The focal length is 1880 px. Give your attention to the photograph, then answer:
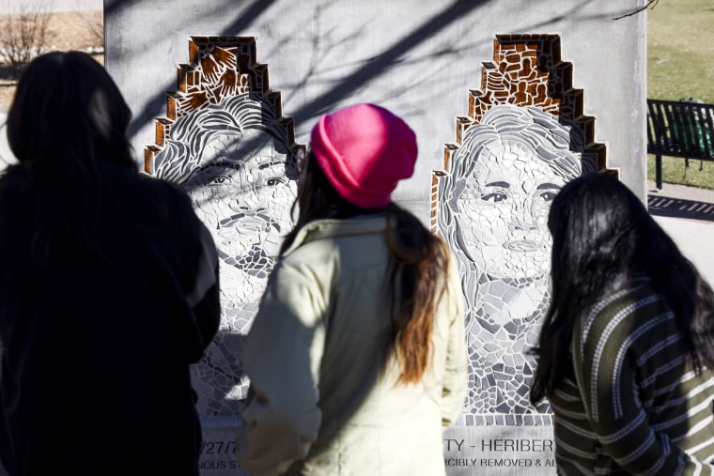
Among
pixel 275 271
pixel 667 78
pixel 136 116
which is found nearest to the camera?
pixel 275 271

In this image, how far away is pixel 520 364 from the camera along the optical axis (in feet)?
28.8

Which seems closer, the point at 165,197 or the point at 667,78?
the point at 165,197

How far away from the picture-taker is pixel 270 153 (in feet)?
28.4

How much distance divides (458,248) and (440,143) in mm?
509

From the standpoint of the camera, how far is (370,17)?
335 inches

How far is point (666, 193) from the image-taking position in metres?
22.2

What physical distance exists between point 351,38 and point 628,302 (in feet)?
13.5

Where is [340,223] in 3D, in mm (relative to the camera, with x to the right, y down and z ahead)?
(-38, -32, 4293)

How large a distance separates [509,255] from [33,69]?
4.68 m

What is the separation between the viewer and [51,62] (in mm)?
4309

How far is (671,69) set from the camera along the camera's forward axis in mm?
37781

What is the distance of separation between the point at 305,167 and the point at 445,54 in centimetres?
416

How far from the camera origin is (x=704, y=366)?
4.68 metres

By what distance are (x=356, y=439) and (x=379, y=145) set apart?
2.25 feet

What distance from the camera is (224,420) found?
8664mm

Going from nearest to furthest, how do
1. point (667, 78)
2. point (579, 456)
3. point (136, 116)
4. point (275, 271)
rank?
point (275, 271) → point (579, 456) → point (136, 116) → point (667, 78)

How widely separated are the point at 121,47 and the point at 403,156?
4211 mm

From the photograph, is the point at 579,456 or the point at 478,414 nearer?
the point at 579,456

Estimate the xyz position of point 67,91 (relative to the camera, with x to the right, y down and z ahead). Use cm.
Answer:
(-66, -33, 427)

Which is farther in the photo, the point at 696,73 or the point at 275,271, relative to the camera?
the point at 696,73

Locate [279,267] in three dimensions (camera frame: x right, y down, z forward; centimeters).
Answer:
(-17, 7, 423)

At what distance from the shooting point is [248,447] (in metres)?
4.44
